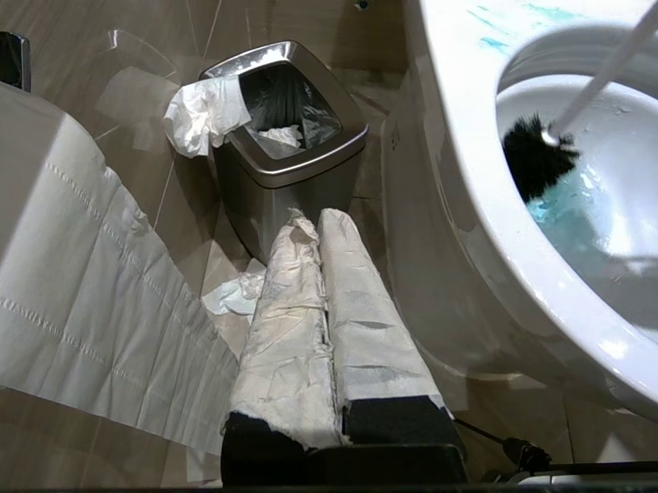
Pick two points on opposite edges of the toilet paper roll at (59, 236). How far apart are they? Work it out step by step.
Real size ≈ 9.8 cm
Edges: (17, 389), (88, 135)
Size in pixels = sqrt((88 - 17)^2 + (389 - 135)^2) = 264 px
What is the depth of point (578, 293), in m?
0.344
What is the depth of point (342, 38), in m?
1.093
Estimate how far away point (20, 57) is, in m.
0.184
